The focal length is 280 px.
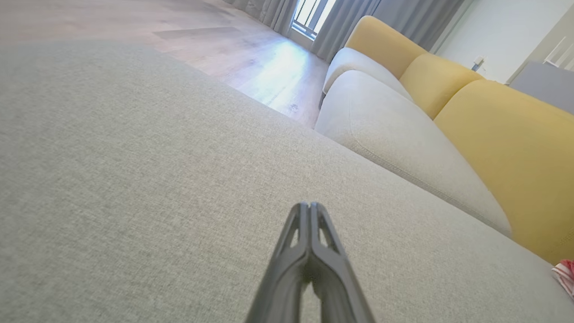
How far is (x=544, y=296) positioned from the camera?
1.080 ft

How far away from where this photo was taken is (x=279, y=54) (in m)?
2.602

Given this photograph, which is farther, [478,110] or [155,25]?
[155,25]

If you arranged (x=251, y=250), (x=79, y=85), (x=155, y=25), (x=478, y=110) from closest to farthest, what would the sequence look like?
(x=251, y=250), (x=79, y=85), (x=478, y=110), (x=155, y=25)

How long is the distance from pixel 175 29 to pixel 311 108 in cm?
95.8

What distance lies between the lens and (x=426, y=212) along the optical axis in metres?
0.364

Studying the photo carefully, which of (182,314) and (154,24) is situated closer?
(182,314)

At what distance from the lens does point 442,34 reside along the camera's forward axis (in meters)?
3.184

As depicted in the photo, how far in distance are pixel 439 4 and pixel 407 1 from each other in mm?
366

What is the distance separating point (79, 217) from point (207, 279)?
0.275ft

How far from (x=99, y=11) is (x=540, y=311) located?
195.2cm

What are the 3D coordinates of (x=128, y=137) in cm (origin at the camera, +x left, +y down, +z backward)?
(13.0, -1.9, -23.6)

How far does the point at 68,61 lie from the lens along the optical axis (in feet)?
0.992

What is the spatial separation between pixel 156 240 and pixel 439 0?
3.938 meters

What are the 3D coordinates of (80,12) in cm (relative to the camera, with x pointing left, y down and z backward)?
(94.8, -68.7, -135.8)

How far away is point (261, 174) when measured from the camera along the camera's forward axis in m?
0.268

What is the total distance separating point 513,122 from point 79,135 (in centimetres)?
126.0

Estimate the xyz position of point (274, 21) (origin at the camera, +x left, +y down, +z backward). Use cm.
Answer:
(15.3, -170.7, -355.2)

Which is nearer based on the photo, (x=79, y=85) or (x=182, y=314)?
(x=182, y=314)

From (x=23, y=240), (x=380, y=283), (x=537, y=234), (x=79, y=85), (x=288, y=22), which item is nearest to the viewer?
(x=23, y=240)

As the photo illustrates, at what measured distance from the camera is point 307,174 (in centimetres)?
30.5

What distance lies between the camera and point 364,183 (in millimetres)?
351

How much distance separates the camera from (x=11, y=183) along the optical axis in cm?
16.6
